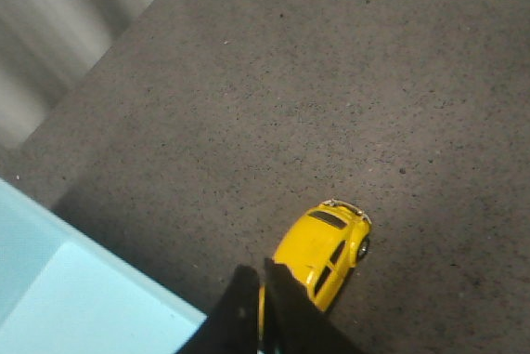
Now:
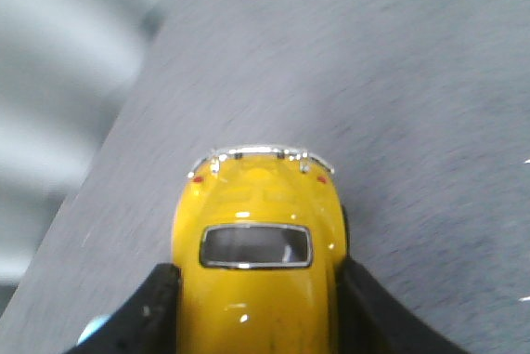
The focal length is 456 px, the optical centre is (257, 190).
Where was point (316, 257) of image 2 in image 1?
moved
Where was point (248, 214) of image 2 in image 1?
moved
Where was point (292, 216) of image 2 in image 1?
moved
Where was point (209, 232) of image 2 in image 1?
moved
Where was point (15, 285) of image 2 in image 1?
out of view
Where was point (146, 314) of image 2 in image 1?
on the gripper
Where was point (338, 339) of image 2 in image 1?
on the gripper
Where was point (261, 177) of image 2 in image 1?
moved
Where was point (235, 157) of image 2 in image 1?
moved
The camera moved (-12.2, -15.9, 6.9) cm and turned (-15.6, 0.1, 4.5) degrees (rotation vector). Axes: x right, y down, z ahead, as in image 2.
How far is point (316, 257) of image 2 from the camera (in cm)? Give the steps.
Match in image 1: it moved, so can't triangulate
Estimated depth: about 10.7 cm
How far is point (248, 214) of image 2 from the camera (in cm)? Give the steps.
Match in image 1: it moved, so can't triangulate
Estimated depth: about 11.0 cm
